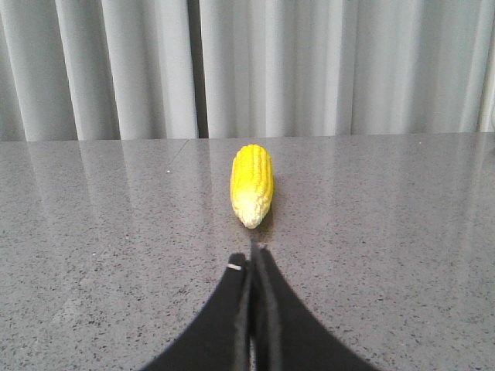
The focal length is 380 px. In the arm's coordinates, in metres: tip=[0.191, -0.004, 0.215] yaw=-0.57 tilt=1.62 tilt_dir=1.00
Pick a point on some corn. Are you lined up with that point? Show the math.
Corn: at (253, 185)
Where the gripper would land if lowered vertically: below the image
Error right in the image ~ -0.002 m
Error up in the image ~ 0.260 m
Image right, in the arm's axes = (cos(yaw), sin(yaw)) = (cos(-0.57), sin(-0.57)) = (0.842, -0.540)
Image up, in the arm's axes = (-sin(yaw), cos(yaw)) = (0.540, 0.842)
Move = error right * image right + error up * image up = -0.002 * (0.842, -0.540) + 0.260 * (0.540, 0.842) = (0.139, 0.220) m
Goal = tip + move = (0.191, -0.004) + (0.139, 0.220) = (0.330, 0.216) m
Length of the move = sqrt(0.139**2 + 0.220**2) = 0.260 m
Lined up (within 0.02 m)? 0.260 >= 0.02, so no
